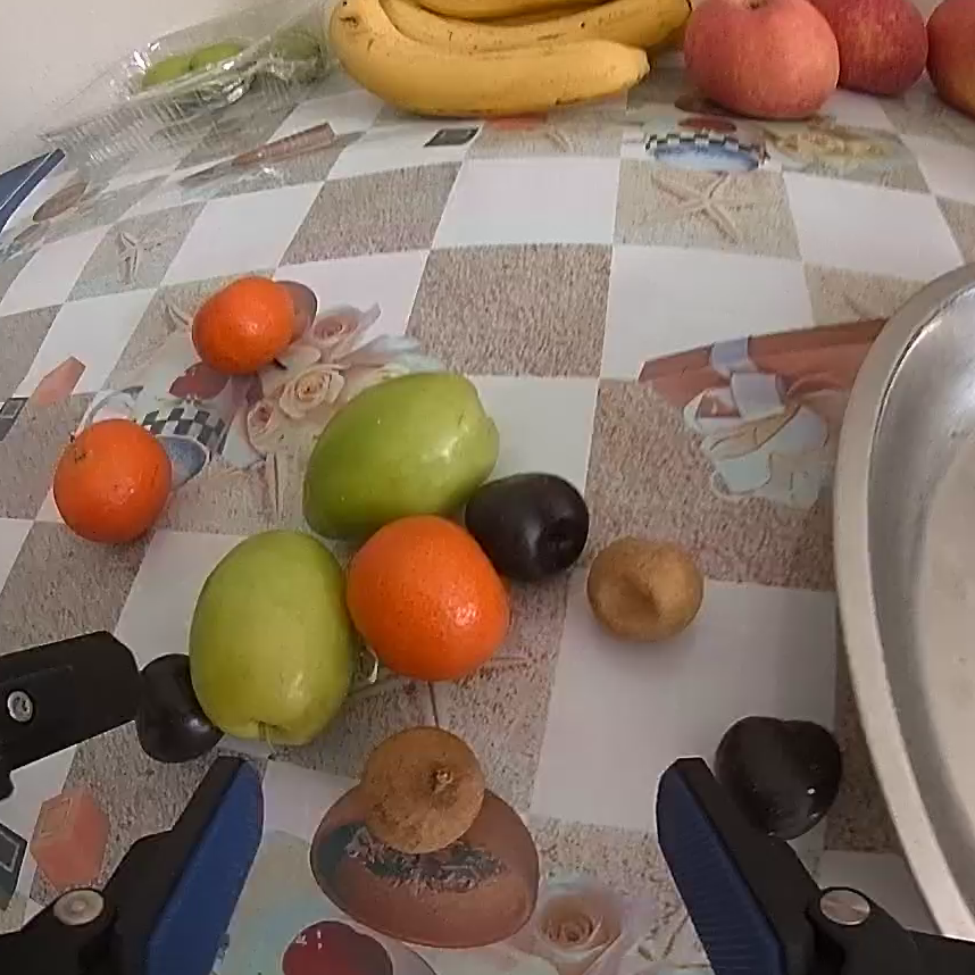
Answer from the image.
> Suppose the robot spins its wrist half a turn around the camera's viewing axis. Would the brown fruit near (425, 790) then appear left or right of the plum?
left
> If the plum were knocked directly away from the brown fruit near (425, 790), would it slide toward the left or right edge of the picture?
left
